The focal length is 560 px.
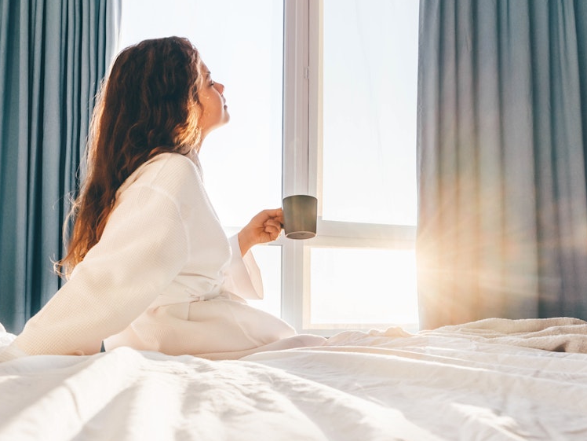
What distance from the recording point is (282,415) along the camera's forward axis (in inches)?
18.0

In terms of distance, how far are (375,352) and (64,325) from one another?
0.53 m

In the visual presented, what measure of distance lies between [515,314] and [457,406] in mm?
2533

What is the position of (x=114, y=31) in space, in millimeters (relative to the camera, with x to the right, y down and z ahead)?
(-758, -796, 2316)

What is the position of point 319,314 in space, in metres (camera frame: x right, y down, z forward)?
(0.12, 0.46, 2.79)

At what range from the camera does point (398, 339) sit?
114 centimetres

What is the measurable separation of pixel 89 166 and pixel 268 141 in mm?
1365

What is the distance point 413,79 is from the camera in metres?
3.02

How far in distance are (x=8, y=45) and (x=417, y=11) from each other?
2.01 meters

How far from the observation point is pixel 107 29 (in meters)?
2.31

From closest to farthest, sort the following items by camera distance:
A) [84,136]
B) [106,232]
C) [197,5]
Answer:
[106,232]
[84,136]
[197,5]

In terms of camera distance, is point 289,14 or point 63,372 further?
point 289,14

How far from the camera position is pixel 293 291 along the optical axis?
2.71 metres

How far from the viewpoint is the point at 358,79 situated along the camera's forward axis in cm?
290

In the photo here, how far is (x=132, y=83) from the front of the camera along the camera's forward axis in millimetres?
1445

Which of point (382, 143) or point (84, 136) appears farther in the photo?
point (382, 143)

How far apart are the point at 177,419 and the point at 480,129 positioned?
9.01 feet

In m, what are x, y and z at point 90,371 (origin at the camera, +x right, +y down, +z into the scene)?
(-0.20, 0.15, 0.53)

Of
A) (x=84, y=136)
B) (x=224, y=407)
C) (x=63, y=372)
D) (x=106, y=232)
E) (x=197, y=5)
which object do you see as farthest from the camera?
(x=197, y=5)

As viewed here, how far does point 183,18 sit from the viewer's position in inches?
102

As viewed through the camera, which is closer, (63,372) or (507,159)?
(63,372)

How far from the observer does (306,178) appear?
9.15ft

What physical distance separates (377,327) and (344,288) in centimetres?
25
